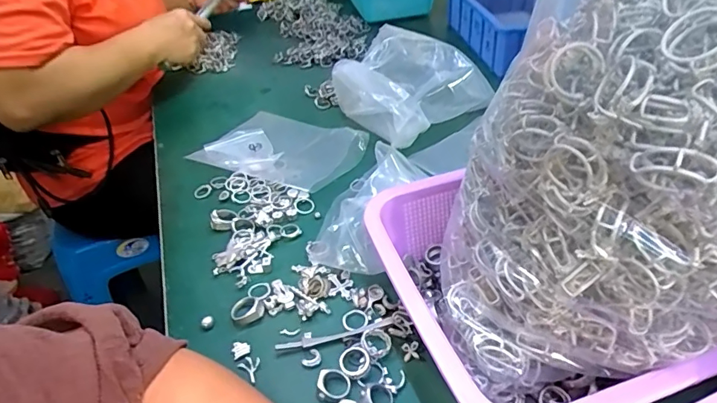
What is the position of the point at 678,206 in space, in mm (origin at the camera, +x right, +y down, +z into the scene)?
(129, 2, 187)

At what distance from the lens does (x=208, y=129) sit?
65.4cm

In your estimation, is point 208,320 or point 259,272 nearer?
point 208,320

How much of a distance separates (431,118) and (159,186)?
0.35m

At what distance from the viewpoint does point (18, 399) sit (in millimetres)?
201

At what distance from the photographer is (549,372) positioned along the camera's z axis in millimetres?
295

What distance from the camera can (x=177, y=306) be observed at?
0.41 m

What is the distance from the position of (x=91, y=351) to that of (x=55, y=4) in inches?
18.45

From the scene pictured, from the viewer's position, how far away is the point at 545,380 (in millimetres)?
294

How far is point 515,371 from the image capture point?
0.29 m

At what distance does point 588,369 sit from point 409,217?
0.18 metres

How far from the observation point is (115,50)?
2.118 feet

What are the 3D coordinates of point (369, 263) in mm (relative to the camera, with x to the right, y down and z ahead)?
(10, 56, 415)

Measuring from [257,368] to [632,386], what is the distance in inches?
9.96

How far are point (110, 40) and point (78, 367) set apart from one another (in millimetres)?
540

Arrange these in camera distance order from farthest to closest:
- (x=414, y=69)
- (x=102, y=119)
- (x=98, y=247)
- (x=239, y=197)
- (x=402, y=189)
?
(x=98, y=247), (x=102, y=119), (x=414, y=69), (x=239, y=197), (x=402, y=189)

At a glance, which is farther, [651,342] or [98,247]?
[98,247]

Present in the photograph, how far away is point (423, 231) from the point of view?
1.358ft

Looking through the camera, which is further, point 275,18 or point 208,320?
point 275,18

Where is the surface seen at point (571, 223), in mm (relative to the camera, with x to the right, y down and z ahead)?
(101, 10, 220)

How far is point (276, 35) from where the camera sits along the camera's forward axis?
2.983ft

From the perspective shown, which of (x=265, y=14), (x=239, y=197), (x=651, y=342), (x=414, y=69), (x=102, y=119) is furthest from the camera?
(x=265, y=14)

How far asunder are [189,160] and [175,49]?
0.21m
